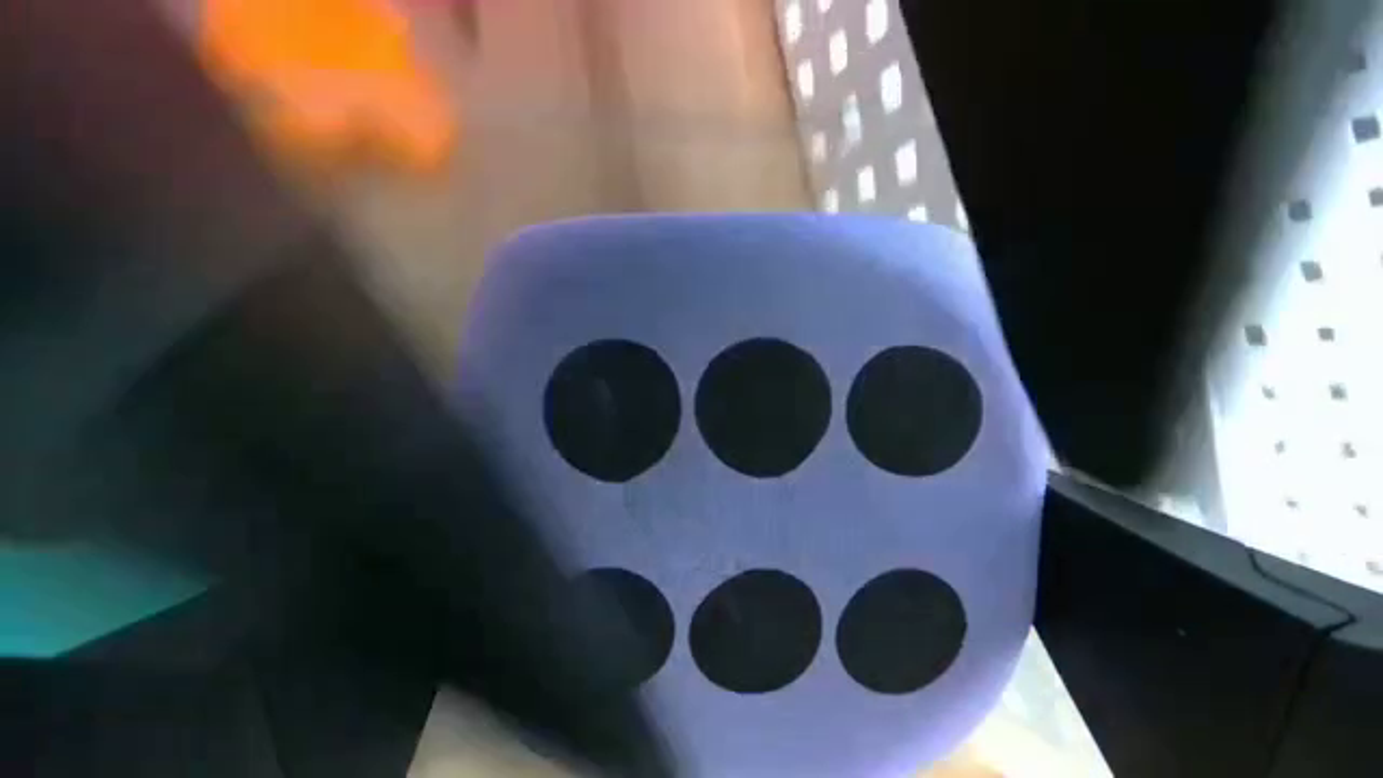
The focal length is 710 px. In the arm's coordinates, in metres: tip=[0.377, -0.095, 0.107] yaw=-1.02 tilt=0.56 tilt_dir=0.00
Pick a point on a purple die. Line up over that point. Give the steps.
Purple die: pixel (746, 519)
Where the gripper would land: (755, 506)
Offset right in the picture ≈ -0.007 m
Offset up in the picture ≈ 0.000 m
Picture right, in the arm's axes = (cos(yaw), sin(yaw)) = (cos(-1.02), sin(-1.02)) = (0.523, -0.852)
Picture up, in the arm's axes = (-sin(yaw), cos(yaw)) = (0.852, 0.523)
Move = offset right × picture right + offset up × picture up = -0.007 × (0.523, -0.852) + 0.000 × (0.852, 0.523) = (-0.004, 0.006) m
Target = tip + move = (0.377, -0.095) + (-0.004, 0.006) = (0.373, -0.089) m
Distance to move = √((-0.004)² + 0.006²) = 0.007 m
Lined up before the move (within 0.02 m)? 0.007 < 0.02, so yes
